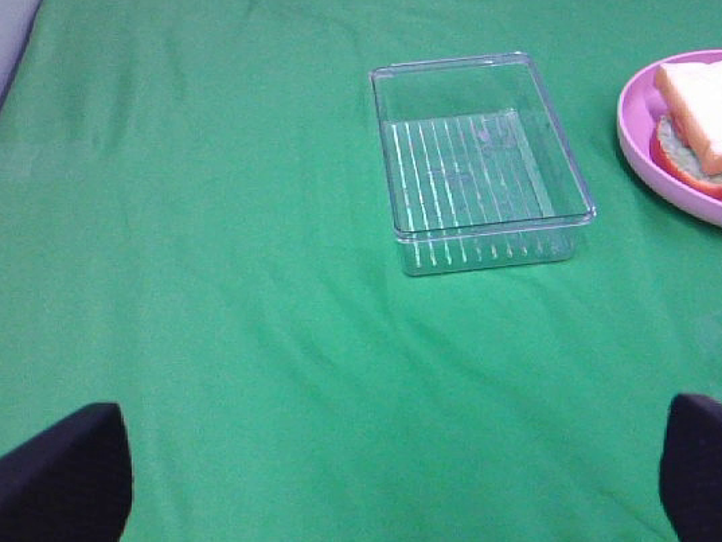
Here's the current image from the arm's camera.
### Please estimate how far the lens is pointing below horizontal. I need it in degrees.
50

